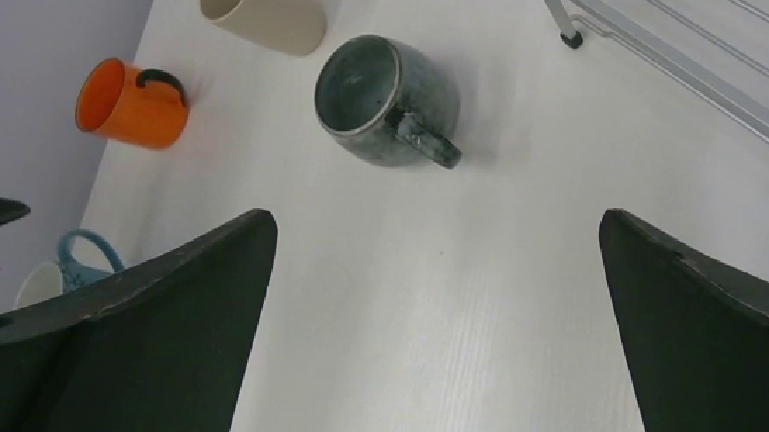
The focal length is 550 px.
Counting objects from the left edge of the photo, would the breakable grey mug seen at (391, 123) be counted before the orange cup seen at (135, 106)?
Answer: No.
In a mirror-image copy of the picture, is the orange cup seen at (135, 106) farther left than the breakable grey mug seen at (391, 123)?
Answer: No.
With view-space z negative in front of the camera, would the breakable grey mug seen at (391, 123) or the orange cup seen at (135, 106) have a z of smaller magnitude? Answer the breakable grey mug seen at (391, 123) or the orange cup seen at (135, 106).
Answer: The breakable grey mug.
